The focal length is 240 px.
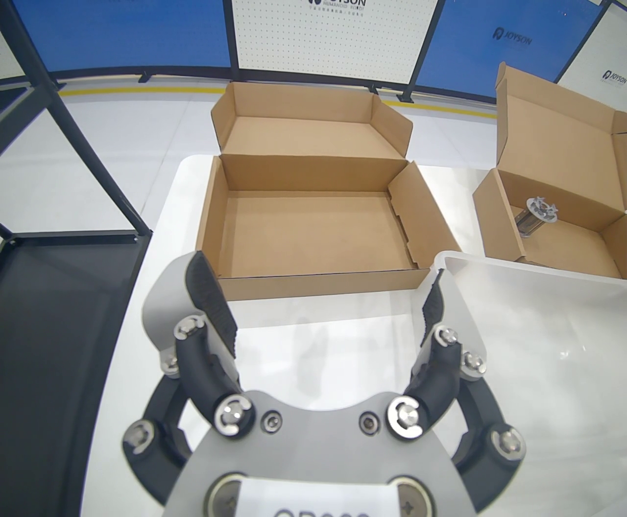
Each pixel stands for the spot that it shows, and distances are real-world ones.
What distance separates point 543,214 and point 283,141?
1.543 ft

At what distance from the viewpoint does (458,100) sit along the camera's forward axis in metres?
2.050

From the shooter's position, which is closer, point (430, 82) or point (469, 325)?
point (469, 325)

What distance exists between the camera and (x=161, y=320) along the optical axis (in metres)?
0.085

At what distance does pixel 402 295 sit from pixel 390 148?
275 millimetres

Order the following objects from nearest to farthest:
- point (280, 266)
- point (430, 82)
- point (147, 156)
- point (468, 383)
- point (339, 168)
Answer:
point (468, 383), point (280, 266), point (339, 168), point (147, 156), point (430, 82)

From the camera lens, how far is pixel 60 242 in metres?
0.557

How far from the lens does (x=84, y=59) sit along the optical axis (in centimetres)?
146.0

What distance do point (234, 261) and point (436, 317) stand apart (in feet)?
0.934

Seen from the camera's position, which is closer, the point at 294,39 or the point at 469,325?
the point at 469,325

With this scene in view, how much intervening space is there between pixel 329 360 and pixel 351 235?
0.196m

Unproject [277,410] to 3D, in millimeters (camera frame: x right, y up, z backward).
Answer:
(-8, -41, -63)

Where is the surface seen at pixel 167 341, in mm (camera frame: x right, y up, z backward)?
(-52, -31, -86)

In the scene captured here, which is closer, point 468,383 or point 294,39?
point 468,383

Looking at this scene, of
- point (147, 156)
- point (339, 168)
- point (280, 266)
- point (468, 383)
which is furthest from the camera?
point (147, 156)

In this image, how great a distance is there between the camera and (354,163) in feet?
1.294

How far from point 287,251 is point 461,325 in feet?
0.921

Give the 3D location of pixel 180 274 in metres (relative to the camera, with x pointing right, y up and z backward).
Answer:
(-0.050, -0.006, -0.093)

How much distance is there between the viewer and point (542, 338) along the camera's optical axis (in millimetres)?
318

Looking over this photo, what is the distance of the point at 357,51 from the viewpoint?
5.460ft

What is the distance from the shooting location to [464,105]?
81.71 inches

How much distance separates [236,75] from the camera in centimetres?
164.6

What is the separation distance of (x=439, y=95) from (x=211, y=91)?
76.15 inches
